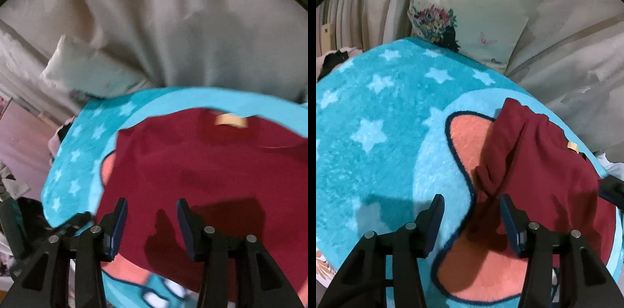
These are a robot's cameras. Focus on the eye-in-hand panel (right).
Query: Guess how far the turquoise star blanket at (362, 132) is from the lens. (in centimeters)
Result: Around 15.9 centimeters.
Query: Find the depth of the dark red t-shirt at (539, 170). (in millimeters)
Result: Around 186 millimeters.
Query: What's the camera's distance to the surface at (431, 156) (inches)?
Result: Around 7.0 inches.
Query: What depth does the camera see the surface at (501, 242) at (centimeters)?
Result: Around 14.5 centimeters.
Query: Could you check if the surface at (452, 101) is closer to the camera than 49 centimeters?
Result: Yes.
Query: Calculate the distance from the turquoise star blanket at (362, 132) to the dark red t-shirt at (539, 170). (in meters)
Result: Around 0.253 meters.
